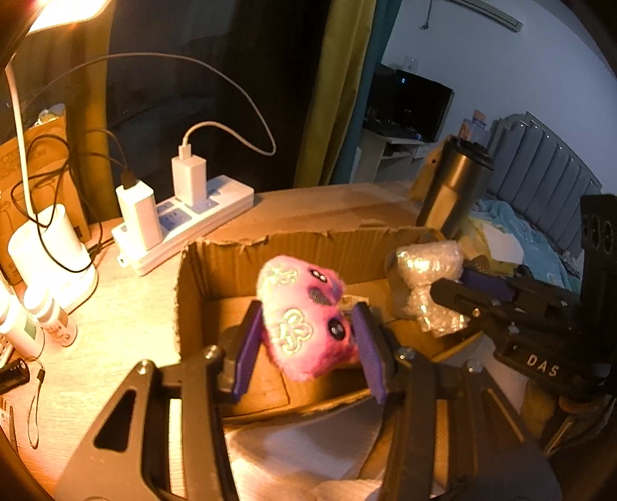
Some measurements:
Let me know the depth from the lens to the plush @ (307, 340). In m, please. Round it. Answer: about 0.10 meters
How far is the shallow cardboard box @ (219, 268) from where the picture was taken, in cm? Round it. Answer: about 18 centimeters
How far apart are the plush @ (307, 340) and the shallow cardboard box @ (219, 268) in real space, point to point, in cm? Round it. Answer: about 11 centimeters
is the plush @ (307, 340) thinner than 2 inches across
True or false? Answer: true
